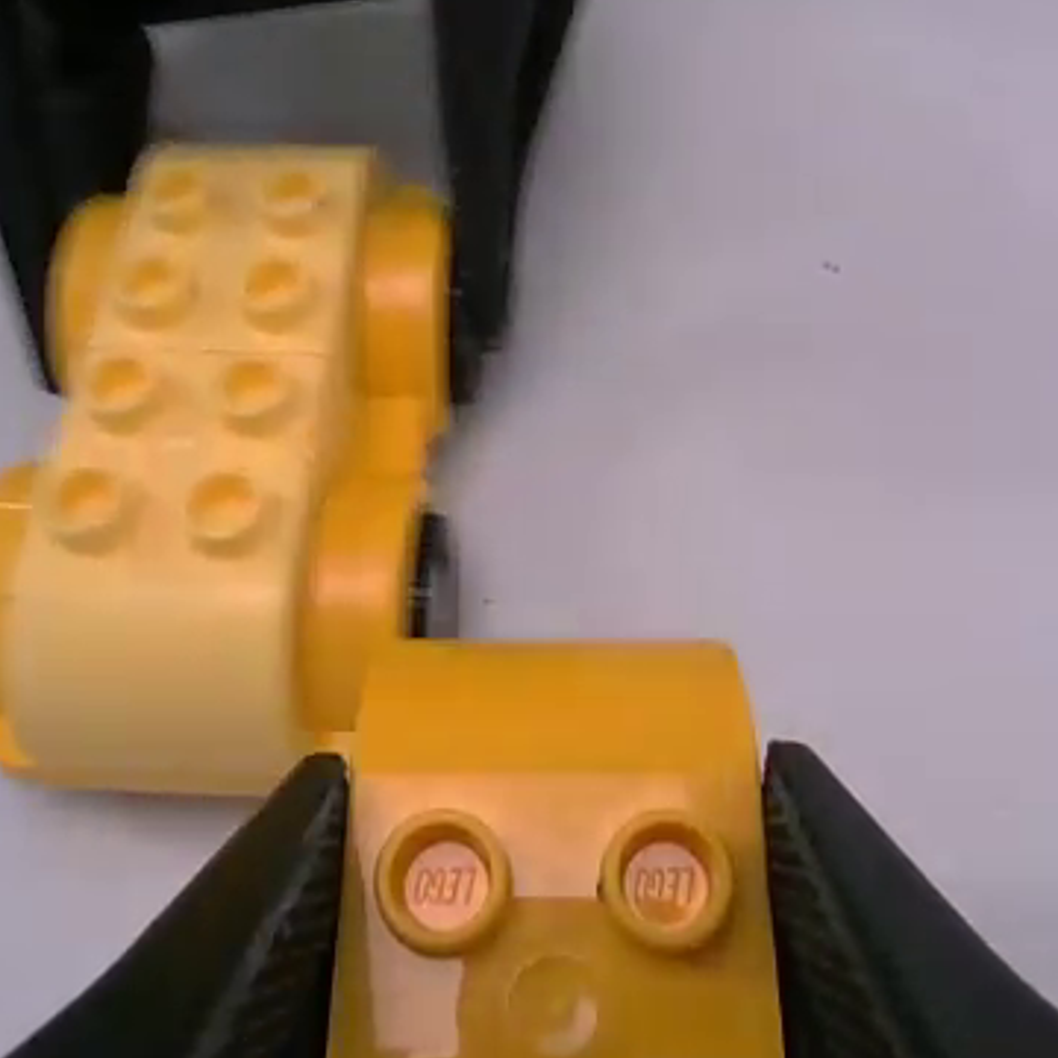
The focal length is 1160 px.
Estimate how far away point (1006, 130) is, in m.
0.22
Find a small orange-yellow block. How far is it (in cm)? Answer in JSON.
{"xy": [551, 880], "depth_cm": 8.4}
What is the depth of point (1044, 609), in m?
0.17
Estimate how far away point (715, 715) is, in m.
0.09
